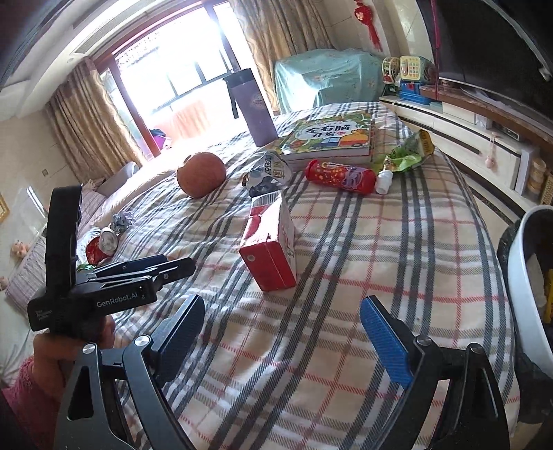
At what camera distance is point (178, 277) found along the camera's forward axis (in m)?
0.175

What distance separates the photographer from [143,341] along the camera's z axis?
64 millimetres

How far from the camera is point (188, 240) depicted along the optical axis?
28.2 centimetres

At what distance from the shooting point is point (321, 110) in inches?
19.67

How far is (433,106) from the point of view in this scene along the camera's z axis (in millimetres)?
849

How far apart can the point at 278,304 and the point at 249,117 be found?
0.429m

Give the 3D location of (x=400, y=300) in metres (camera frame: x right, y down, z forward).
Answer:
(0.087, 0.046, 0.134)

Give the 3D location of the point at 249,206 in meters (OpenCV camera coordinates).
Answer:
(-0.043, -0.042, 0.283)

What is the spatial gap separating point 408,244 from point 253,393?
167 mm

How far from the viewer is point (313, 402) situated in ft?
0.349

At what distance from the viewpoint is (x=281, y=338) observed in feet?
0.477

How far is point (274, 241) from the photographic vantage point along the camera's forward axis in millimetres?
145

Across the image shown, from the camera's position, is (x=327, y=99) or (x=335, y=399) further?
(x=327, y=99)

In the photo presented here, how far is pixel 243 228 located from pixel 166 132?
374.9 centimetres

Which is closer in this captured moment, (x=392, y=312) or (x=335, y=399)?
(x=335, y=399)

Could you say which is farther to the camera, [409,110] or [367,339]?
[409,110]

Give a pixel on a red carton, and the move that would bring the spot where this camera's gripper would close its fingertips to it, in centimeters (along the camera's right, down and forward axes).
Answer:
(271, 243), offset (-0.7, -3.2, 1.6)
